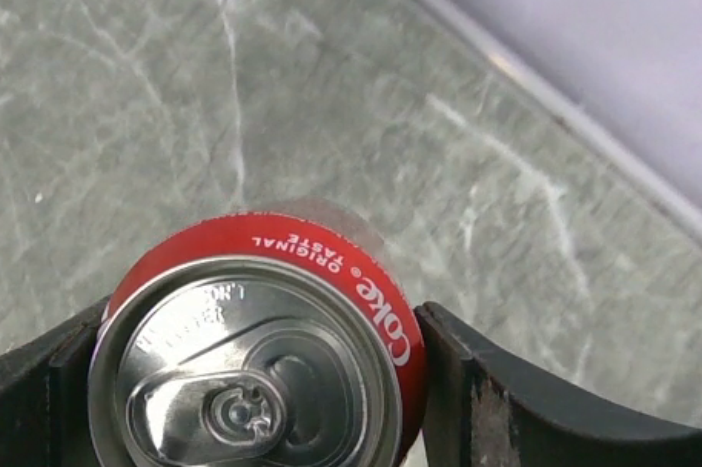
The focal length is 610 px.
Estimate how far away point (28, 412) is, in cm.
9.2
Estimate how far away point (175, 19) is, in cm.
40.9
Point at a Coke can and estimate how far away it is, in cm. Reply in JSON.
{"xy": [257, 386], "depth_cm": 10.9}
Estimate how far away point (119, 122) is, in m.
0.393
